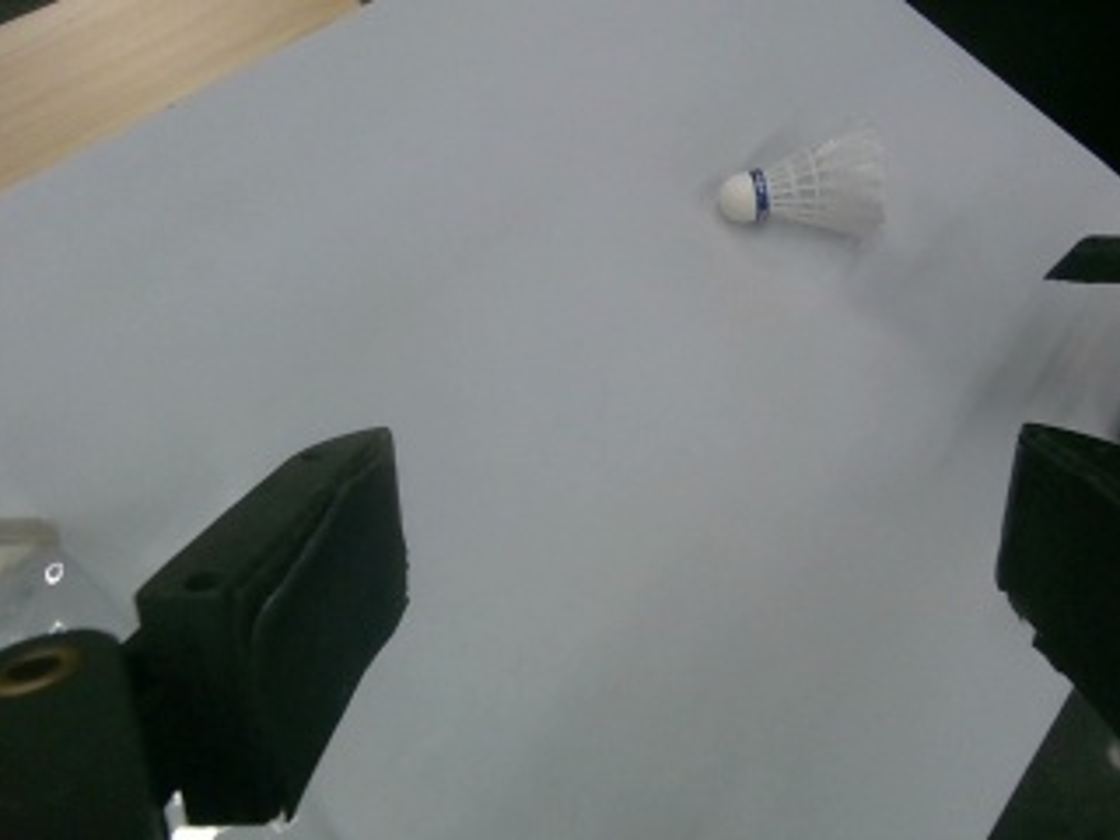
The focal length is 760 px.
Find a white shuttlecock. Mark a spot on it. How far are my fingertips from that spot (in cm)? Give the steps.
Where the fingertips would meet: pixel (692, 471), depth ≈ 11.4 cm
White shuttlecock: pixel (820, 187), depth ≈ 38.0 cm
Ahead = object depth − fingertip depth = 38.0 − 11.4 = 26.6 cm
Right of the fingertips ≈ 8.7 cm
Down from the fingertips ≈ -12.5 cm
Straight-line distance = √(ahead² + right² + down²) = √(26.6² + 8.7² + (-12.5)²) = 30.7 cm
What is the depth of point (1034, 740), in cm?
34.2
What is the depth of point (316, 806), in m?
0.275
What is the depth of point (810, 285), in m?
0.403
